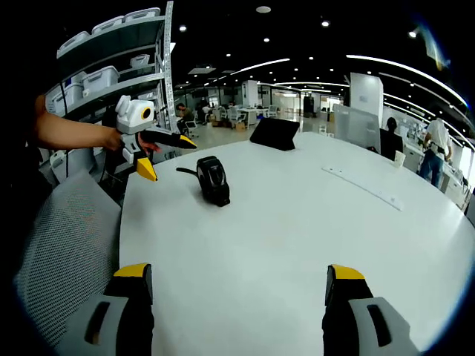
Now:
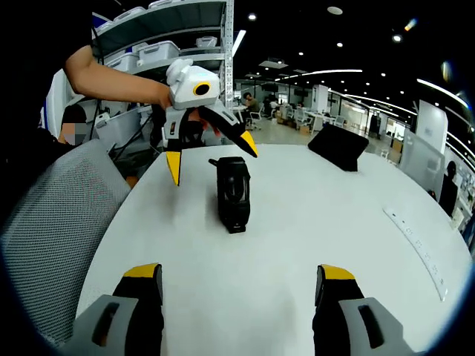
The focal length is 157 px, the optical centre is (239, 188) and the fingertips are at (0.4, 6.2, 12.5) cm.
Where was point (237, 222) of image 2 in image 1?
[223, 198]
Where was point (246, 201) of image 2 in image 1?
[224, 183]
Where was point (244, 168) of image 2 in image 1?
[218, 162]
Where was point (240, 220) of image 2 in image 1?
[224, 196]
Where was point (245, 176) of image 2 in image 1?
[221, 166]
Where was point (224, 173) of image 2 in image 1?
[206, 167]
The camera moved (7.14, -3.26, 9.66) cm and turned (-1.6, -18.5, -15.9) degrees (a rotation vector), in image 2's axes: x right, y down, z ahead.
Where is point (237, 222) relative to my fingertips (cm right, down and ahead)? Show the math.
Match in image 1: (223, 198)
Lens distortion: small
Without the rotation = (223, 198) rotated by (1.6, 18.5, 15.9) degrees = (272, 196)
Shift in x = 272 − 237 = 35 px
Pixels from centre = 272 − 239 = 33 px
Depth = (focal length × move right − pixels from centre × move ahead) / shift = (157 × 7.14 − 33 × 9.66) / 35 = (1120.98 − 318.78) / 35 = 802.2 / 35 = 22.9 cm
Right of the camera = (x − centre x) × depth / focal length = (237 − 239) × 22.9 / 157 = -0.3 cm
Down from the camera = (y − centre y) × depth / focal length = (222 − 188) × 22.9 / 157 = 5.0 cm
From the fingertips = (right, down, depth) − fingertips = (-0.3, 5.0, 22.9) − (0.4, 6.2, 12.5) = (-0.7, -1.2, 10.4) cm
Between the fingers? no
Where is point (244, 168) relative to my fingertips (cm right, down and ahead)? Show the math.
Match in image 1: (218, 162)
Lens distortion: small
Without the rotation = (218, 162) rotated by (1.6, 18.5, 15.9) degrees = (277, 159)
Shift in x = 277 − 244 = 33 px
Pixels from centre = 277 − 239 = 38 px
Depth = (focal length × move right − pixels from centre × move ahead) / shift = (157 × 7.14 − 38 × 9.66) / 33 = (1120.98 − 367.08) / 33 = 753.9 / 33 = 22.8 cm
Right of the camera = (x − centre x) × depth / focal length = (244 − 239) × 22.8 / 157 = 0.7 cm
Down from the camera = (y − centre y) × depth / focal length = (168 − 188) × 22.8 / 157 = -2.9 cm
From the fingertips = (right, down, depth) − fingertips = (0.7, -2.9, 22.8) − (0.4, 6.2, 12.5) = (0.3, -9.1, 10.3) cm
Between the fingers? no
